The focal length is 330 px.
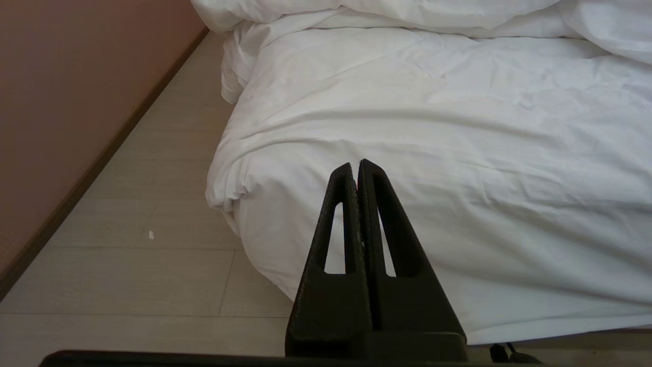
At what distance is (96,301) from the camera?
827 millimetres

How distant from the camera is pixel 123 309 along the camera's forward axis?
0.812 metres

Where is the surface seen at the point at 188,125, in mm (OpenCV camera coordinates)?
(-568, -251, 1377)

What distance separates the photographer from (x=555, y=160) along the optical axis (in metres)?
0.362

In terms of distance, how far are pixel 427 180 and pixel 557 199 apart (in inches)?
5.62

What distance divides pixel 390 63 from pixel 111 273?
2.889ft

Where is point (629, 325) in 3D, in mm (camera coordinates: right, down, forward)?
(434, 200, 469)

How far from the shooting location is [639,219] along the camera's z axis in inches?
14.59

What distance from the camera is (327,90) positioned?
1.425 ft

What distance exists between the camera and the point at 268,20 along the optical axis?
2.089ft

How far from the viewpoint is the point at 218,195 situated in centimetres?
39.8

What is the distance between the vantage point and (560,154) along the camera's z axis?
0.364 meters

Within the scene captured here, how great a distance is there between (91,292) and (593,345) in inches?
48.07

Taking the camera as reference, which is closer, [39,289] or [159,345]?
[159,345]

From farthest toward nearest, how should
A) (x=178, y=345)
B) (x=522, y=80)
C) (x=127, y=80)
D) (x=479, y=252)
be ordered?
(x=127, y=80) → (x=178, y=345) → (x=522, y=80) → (x=479, y=252)

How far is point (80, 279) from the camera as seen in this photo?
870 mm

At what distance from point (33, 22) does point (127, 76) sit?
40.7cm

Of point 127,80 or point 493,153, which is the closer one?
point 493,153

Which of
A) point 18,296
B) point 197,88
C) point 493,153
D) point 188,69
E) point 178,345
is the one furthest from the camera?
point 188,69

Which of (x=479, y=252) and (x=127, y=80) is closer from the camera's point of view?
(x=479, y=252)

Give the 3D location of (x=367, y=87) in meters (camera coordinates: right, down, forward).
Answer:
(0.054, -0.129, 0.435)

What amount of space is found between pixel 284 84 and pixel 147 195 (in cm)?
83.4

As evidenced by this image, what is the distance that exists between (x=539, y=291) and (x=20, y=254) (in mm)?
1199
